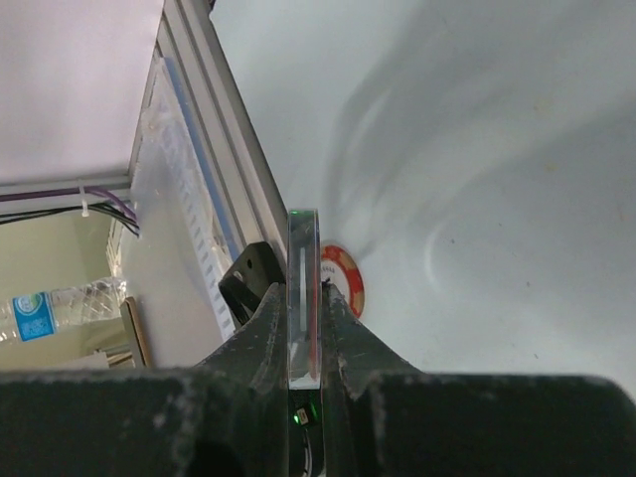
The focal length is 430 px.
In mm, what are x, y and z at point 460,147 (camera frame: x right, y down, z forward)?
(46, -29, 138)

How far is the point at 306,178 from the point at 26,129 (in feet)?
1.084

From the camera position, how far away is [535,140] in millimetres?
118

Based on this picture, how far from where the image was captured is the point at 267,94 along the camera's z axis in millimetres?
228

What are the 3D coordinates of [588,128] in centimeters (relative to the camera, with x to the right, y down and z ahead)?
(6.7, -2.7, 10.7)

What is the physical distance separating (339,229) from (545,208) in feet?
0.306

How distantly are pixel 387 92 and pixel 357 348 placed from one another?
0.108 m

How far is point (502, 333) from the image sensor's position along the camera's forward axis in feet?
0.448

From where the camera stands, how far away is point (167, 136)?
361mm

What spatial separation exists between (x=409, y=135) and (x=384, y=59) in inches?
1.22

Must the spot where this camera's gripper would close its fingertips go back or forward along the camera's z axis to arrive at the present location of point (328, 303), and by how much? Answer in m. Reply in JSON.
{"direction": "back", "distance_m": 0.033}

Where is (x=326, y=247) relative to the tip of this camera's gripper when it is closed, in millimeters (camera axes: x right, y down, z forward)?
(8, -13, 55)

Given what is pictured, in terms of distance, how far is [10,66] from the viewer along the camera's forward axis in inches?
12.89

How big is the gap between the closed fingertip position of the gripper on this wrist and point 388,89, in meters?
0.079

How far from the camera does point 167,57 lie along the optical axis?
340mm

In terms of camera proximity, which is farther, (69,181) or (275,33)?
(69,181)

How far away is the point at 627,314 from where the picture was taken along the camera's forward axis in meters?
0.107

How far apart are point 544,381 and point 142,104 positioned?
1.484 feet

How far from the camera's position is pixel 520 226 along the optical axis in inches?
4.96

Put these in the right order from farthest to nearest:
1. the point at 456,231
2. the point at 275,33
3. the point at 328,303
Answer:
the point at 275,33 > the point at 456,231 > the point at 328,303

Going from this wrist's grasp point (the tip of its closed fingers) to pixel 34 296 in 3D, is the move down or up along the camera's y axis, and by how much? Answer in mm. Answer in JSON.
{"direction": "down", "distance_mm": 64}

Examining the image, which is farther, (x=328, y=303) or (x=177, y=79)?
(x=177, y=79)

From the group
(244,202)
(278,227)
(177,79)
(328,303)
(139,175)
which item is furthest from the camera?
(139,175)

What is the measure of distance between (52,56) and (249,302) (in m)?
0.270

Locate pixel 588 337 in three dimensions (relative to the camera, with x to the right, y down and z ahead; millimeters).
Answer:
(73, 27, 115)

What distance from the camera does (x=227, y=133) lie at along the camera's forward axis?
279mm
